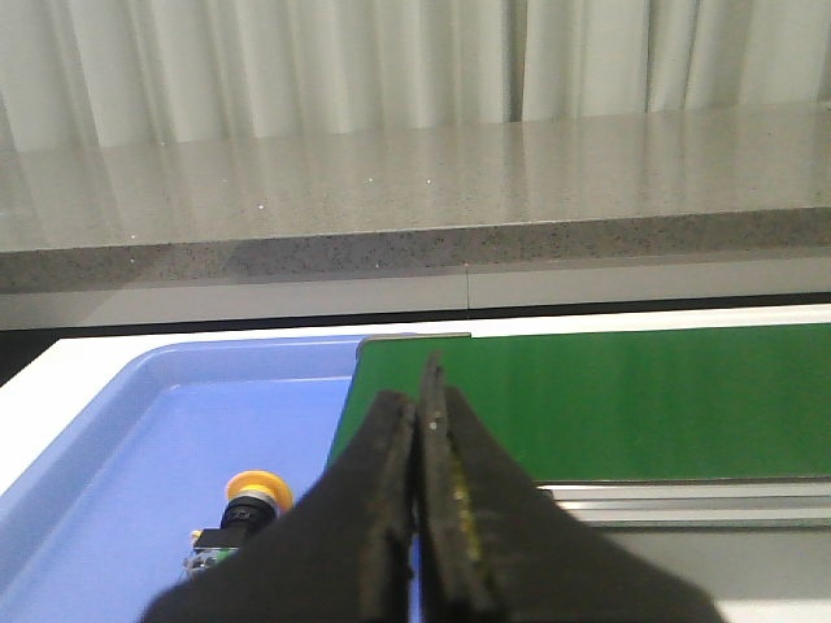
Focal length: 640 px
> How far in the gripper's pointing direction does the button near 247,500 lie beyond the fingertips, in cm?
About 19.2 centimetres along the axis.
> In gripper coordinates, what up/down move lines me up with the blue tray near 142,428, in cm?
For the arm to point straight at the blue tray near 142,428, its up/down shift in the tool frame is 19.3 centimetres down.
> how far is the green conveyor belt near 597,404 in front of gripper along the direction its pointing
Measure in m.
About 0.209 metres.
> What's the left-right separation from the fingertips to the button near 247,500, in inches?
Roughly 3.5 inches to the left.
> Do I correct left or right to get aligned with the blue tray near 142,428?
Left, I think.
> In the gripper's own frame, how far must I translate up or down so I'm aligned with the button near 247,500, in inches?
In the gripper frame, the vertical correction needed to align with the button near 247,500 is 6.3 inches down.
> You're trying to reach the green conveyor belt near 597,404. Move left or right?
Right, judging by the image.
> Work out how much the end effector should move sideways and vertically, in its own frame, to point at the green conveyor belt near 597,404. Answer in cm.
Shift 10.3 centimetres to the right and 11.3 centimetres down.
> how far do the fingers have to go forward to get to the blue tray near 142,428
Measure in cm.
31.3 centimetres ahead.
